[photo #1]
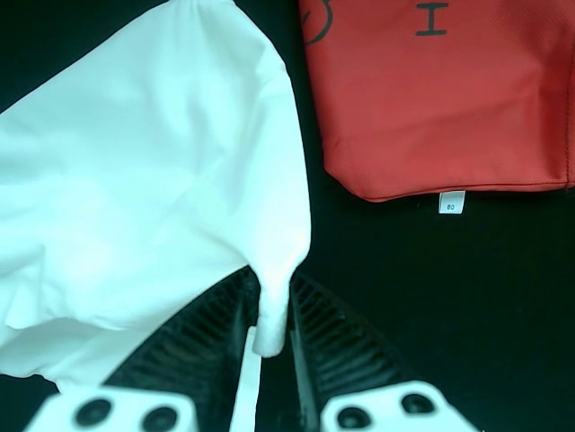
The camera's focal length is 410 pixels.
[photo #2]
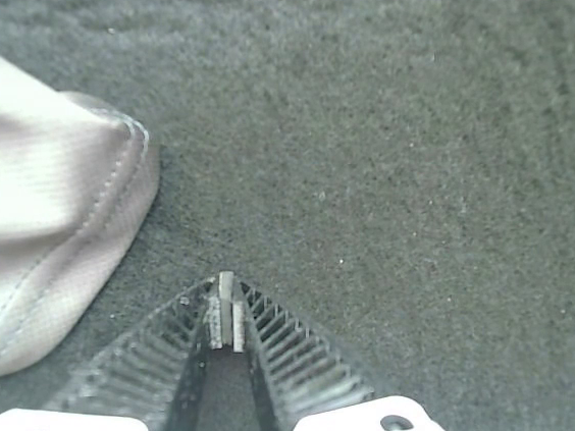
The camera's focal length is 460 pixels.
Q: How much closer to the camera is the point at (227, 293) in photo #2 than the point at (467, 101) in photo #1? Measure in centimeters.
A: 9.4
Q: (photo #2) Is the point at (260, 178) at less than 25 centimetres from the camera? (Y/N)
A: Y.
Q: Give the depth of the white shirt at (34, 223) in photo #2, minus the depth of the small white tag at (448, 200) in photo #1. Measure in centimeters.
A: -13.2
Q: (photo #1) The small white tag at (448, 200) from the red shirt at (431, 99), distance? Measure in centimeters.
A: 6.5
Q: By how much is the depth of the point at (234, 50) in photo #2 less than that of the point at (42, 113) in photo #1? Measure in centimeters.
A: 6.4
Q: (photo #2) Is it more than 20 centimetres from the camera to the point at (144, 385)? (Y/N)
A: N.
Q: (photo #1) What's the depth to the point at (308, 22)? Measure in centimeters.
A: 21.2
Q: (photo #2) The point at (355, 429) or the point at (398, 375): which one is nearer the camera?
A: point at (355, 429)
